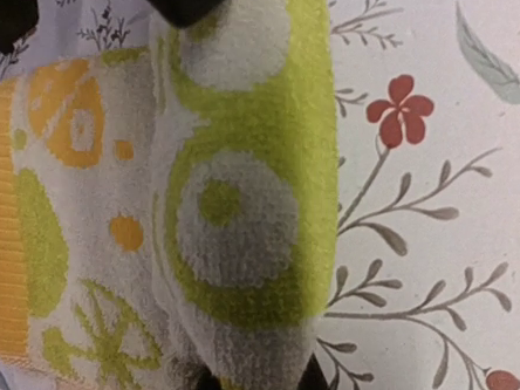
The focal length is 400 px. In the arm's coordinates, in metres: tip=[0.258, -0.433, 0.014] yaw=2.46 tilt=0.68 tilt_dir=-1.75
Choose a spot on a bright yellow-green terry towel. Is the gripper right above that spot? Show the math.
Bright yellow-green terry towel: at (94, 180)
Spot straight below the gripper: (277, 344)
Gap right in the picture ≈ -0.052 m
Gap up in the picture ≈ 0.045 m
Picture right, in the arm's axes = (cos(yaw), sin(yaw)) = (cos(2.46), sin(2.46)) = (-0.777, 0.630)
Picture up, in the arm's axes = (-sin(yaw), cos(yaw)) = (-0.630, -0.777)
Move = gap right × picture right + gap up × picture up = -0.052 × (-0.777, 0.630) + 0.045 × (-0.630, -0.777) = (0.012, -0.068) m
New position = tip + move = (0.258, -0.433) + (0.012, -0.068) = (0.270, -0.501) m
Length of the move = √(0.012² + (-0.068)²) = 0.069 m
Lined up (within 0.02 m)? 0.069 ≥ 0.02, so no
